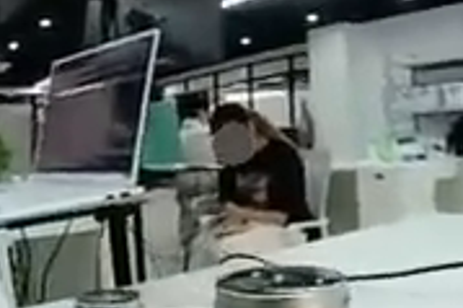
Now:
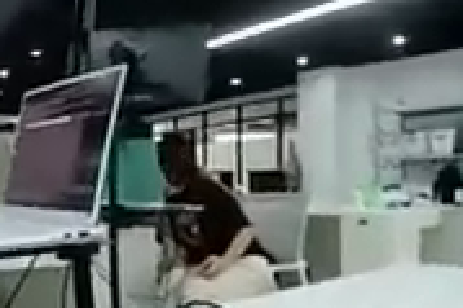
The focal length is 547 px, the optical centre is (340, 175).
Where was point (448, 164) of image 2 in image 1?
[462, 116]
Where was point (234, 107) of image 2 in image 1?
[244, 66]
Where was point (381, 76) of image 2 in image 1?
[392, 31]
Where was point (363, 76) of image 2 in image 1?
[374, 31]
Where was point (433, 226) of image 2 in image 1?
[448, 178]
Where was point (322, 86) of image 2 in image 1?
[332, 43]
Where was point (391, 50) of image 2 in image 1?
[402, 5]
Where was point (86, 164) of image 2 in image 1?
[118, 128]
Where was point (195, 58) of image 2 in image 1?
[210, 20]
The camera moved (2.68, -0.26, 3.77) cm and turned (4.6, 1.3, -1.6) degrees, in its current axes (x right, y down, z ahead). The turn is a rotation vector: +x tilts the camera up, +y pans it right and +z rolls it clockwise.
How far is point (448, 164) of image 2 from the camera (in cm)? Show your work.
Match in image 1: (462, 116)
Lens distortion: small
Corrected for the turn = (462, 116) rotated by (-4.6, -1.3, 1.6) degrees = (449, 164)
Disparity in x = 449 - 448 = 1 px, too small to triangulate
Estimated depth ≈ 561.1 cm
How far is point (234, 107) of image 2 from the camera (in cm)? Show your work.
Match in image 1: (244, 66)
Lens distortion: small
Corrected for the turn = (244, 66) rotated by (-4.6, -1.3, 1.6) degrees = (235, 108)
Disparity in x = 235 - 234 = 1 px, too small to triangulate
Estimated depth ≈ 595.0 cm
